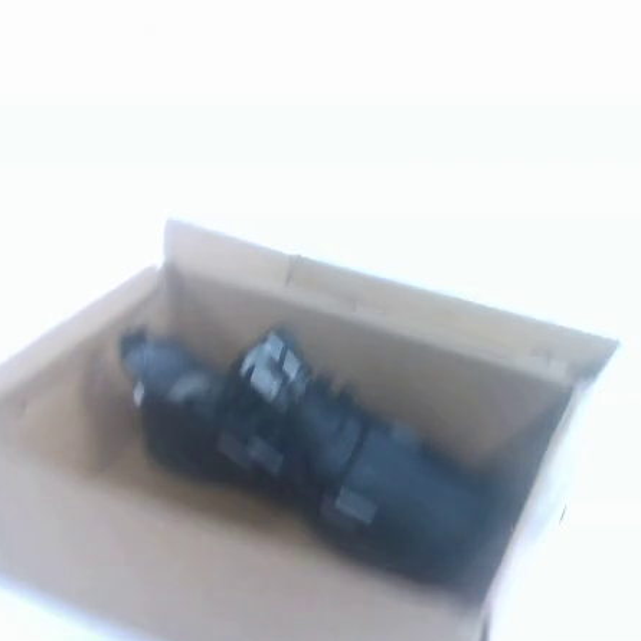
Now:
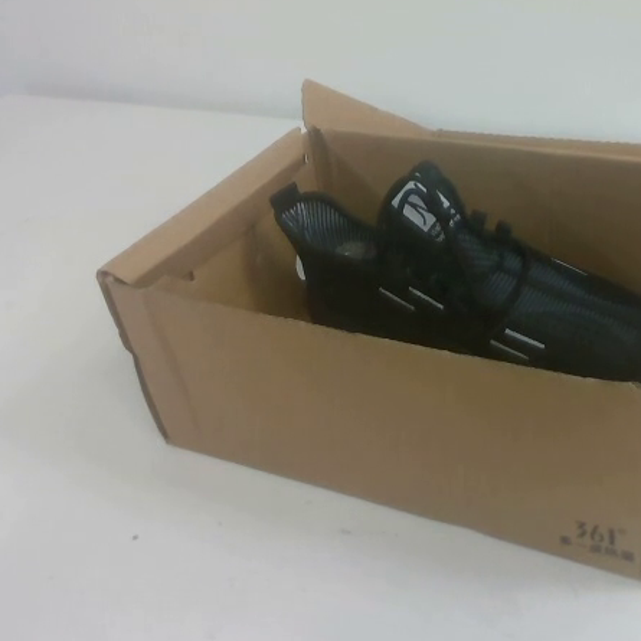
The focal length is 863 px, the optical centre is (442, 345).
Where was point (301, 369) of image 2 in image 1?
[126, 541]
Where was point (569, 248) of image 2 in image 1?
[407, 412]
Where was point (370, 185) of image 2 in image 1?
[222, 320]
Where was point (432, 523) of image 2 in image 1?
out of view
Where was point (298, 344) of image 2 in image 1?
[127, 519]
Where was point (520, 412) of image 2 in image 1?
[338, 615]
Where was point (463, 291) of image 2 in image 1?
[300, 455]
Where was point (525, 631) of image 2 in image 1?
out of view
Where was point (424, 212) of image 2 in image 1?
[272, 377]
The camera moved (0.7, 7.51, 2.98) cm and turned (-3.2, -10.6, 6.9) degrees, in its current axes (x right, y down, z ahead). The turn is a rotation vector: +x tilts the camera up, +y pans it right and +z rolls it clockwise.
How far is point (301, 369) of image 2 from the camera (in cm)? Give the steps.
In image 1: (126, 541)
Lens distortion: small
Corrected for the turn = (126, 541) rotated by (3.2, 10.6, -6.9) degrees = (321, 508)
Disparity in y = 508 - 369 = 139 px
Pixels from centre = 508 - 345 = 163 px
Depth = (focal length * move down - pixels from centre * move ahead) / disparity = (863 * 7.51 - 163 * 2.98) / 139 = (6481.13 - 485.74) / 139 = 5995.39 / 139 = 43.1 cm
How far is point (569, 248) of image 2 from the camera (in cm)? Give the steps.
In image 1: (407, 412)
Lens distortion: small
Corrected for the turn = (407, 412) rotated by (3.2, 10.6, -6.9) degrees = (573, 358)
Disparity in y = 358 - 248 = 110 px
Pixels from centre = 358 - 345 = 13 px
Depth = (focal length * move down - pixels from centre * move ahead) / disparity = (863 * 7.51 - 13 * 2.98) / 110 = (6481.13 - 38.74) / 110 = 6442.39 / 110 = 58.6 cm
